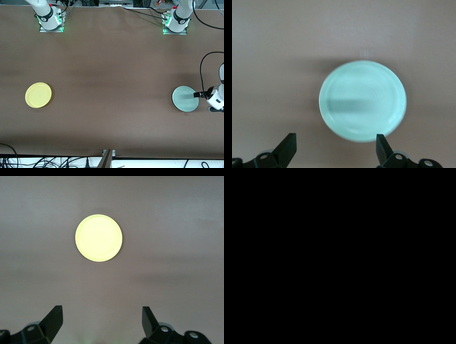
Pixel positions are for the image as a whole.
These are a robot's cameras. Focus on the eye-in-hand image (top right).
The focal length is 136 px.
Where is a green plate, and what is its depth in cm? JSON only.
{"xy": [363, 100], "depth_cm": 30.9}
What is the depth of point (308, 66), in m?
0.296
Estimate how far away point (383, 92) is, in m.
0.300
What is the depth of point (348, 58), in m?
0.287
